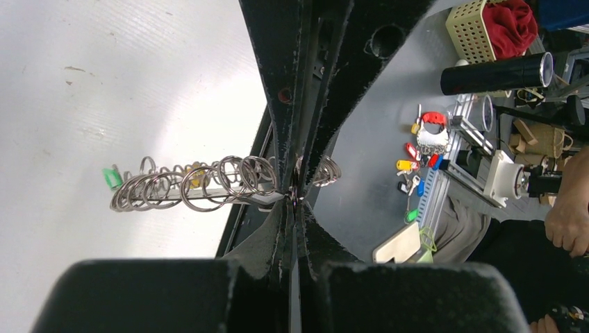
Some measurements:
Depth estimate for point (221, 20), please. Around 41 centimeters.
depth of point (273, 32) Around 8 centimeters.
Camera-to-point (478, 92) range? Around 72 centimeters.
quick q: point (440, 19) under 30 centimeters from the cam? No.
